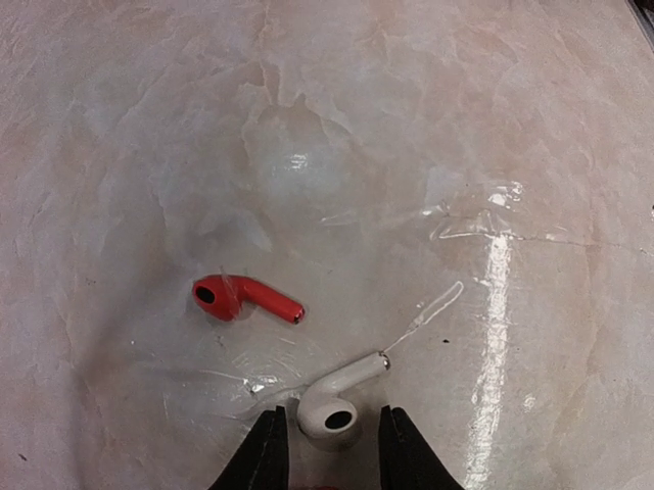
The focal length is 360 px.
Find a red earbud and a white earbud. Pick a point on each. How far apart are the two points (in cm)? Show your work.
Red earbud: at (221, 295), depth ≈ 9.5 cm
White earbud: at (328, 418), depth ≈ 9.3 cm
Difference across the image ≈ 4.5 cm
Depth difference = 9.5 - 9.3 = 0.2 cm
Distance = √(difference across the image² + depth difference²) = √(4.5² + 0.2²) = 4.5 cm
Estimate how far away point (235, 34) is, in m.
0.141
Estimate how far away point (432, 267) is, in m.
0.108
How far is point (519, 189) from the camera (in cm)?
11.4
